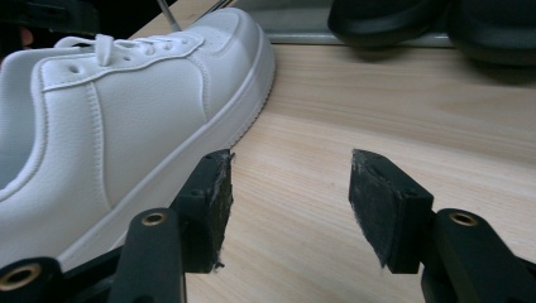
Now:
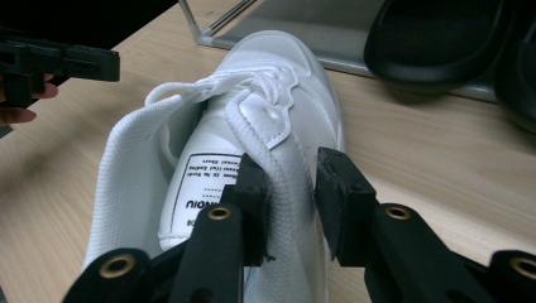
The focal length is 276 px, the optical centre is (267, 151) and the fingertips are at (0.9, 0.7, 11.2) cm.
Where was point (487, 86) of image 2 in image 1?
[442, 32]
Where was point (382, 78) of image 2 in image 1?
[345, 38]
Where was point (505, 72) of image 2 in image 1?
[452, 11]
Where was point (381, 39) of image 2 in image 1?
[341, 3]
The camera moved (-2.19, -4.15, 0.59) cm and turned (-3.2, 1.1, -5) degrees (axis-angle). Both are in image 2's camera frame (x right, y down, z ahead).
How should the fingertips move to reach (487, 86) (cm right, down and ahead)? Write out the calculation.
Match in image 1: (442, 32)
Lens distortion: small
With the camera's turn undone = (442, 32) rotated by (3.2, -1.1, 5) degrees = (449, 31)
Disparity in y = 31 - 86 = -55 px
Pixels from centre = 31 - 151 = -120 px
Depth = (focal length * move down - pixels from centre * move ahead) / disparity = (276 * (-4.15) - (-120) * 0.59) / (-55) = (-1145.4 - (-70.8)) / (-55) = -1074.6 / (-55) = 19.5 cm
Right of the camera ~ 15.7 cm
Down from the camera ~ -4.7 cm
Offset = (right, down, depth) - fingertips = (15.7, -4.7, 19.5) - (0.9, 0.7, 11.2) = (14.8, -5.4, 8.3) cm
If I closed now, would that point be between the fingertips? no
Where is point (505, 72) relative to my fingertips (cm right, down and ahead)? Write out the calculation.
Match in image 1: (452, 11)
Lens distortion: small
With the camera's turn undone = (452, 11) rotated by (3.2, -1.1, 5) degrees = (462, 10)
Disparity in y = 10 - 72 = -62 px
Pixels from centre = 10 - 151 = -141 px
Depth = (focal length * move down - pixels from centre * move ahead) / disparity = (276 * (-4.15) - (-141) * 0.59) / (-62) = (-1145.4 - (-83.19)) / (-62) = -1062.21 / (-62) = 17.1 cm
Right of the camera ~ 14.9 cm
Down from the camera ~ -4.9 cm
Offset = (right, down, depth) - fingertips = (14.9, -4.9, 17.1) - (0.9, 0.7, 11.2) = (14.0, -5.6, 5.9) cm
If I closed now, would that point be between the fingertips? no
